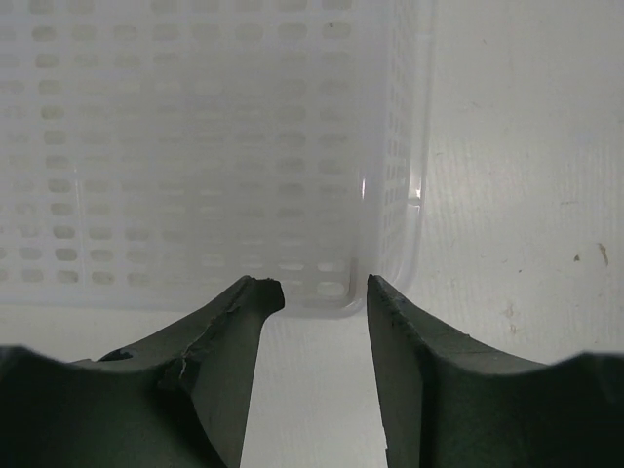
Please report the distance between the lens and the container at x=195, y=147. Give it in inches. Number only.
9.3
Less than 20 in from the camera: is that where point x=304, y=64 is? (Y/N)
Y
Camera distance of point x=581, y=258? Give it in inches. Number only.
9.4
What distance is point x=42, y=220 from the camera at? Give it in inches. Number only.
10.0
I'd like the distance from the camera to point x=362, y=278. Give it in inches. Number only.
9.7
Please verify whether the lens is less than 5 in from point x=164, y=138. (Y/N)
N
Depth of point x=16, y=277 from the viewer? Give it in inches. Number only.
10.5
Does point x=489, y=175 fall at a range of less than 5 in from the camera? (Y/N)
N
